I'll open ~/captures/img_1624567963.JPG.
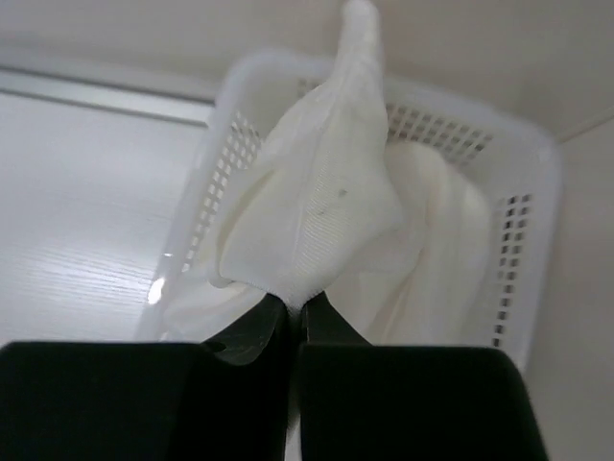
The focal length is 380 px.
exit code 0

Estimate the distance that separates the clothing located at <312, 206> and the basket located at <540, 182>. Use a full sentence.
The Euclidean distance from the clothing located at <312, 206> to the basket located at <540, 182> measures 270 mm.
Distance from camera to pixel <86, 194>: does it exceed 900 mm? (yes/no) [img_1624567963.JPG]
no
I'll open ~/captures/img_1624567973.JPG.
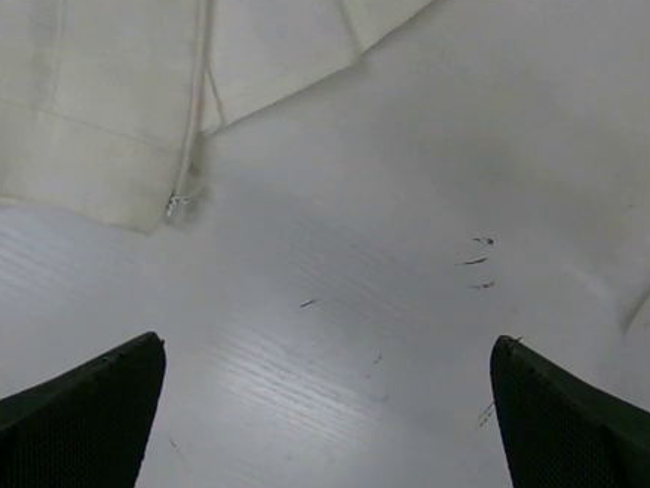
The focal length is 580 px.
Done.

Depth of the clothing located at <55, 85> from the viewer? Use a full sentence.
The distance between the lens and the clothing located at <55, 85> is 221 mm.
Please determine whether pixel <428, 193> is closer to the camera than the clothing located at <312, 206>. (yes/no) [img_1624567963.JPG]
no
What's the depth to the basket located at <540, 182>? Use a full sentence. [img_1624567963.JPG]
The estimated depth of the basket located at <540, 182> from the camera is 319 mm.
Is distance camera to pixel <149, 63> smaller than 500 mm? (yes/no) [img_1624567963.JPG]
yes
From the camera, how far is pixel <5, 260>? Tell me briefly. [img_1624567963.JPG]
Measured from the camera, pixel <5, 260> is 377 mm away.
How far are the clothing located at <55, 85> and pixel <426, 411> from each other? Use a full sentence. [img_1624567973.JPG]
The direct distance between the clothing located at <55, 85> and pixel <426, 411> works out to 223 mm.
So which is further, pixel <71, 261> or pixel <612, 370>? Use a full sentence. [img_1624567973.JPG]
Of pixel <71, 261> and pixel <612, 370>, the one with the larger depth is pixel <612, 370>.
